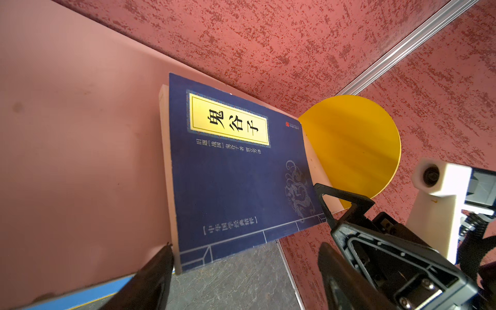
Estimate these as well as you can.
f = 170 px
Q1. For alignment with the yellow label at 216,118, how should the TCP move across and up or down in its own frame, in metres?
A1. left by 0.027, then up by 0.043

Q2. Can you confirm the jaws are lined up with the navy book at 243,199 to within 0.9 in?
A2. yes

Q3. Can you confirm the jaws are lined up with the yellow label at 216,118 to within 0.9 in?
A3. no

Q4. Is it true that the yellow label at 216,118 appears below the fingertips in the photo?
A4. no

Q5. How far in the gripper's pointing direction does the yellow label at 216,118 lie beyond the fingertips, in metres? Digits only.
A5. 0.091

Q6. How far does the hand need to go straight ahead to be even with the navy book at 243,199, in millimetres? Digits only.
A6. 52

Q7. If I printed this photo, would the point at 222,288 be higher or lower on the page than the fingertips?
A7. lower

